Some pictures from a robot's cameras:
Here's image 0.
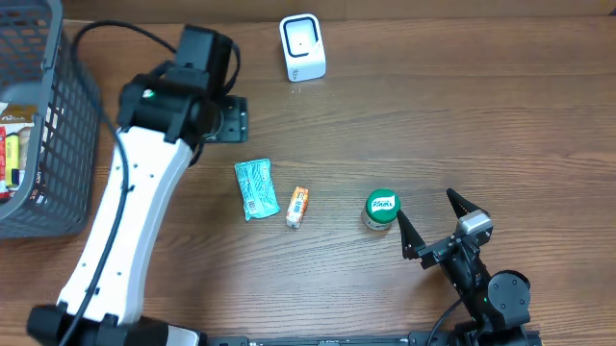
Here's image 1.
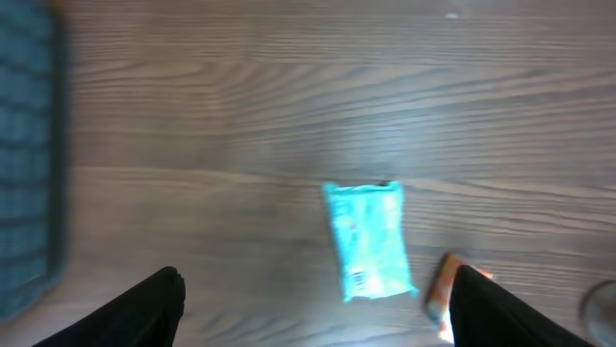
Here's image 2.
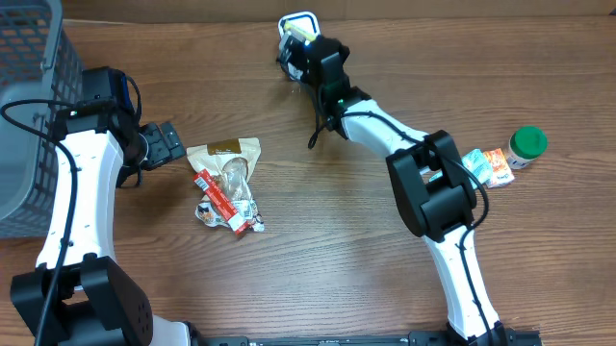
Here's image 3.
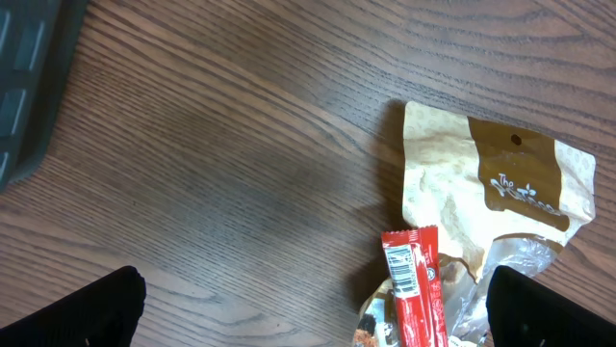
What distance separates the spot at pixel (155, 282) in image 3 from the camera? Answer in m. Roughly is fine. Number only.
0.24

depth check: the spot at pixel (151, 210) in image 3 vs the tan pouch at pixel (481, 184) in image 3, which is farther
spot at pixel (151, 210) in image 3

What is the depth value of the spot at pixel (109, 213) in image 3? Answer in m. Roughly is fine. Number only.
0.22

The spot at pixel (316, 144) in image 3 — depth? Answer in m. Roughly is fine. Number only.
0.22

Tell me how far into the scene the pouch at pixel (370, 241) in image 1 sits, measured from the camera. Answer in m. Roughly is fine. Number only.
0.31

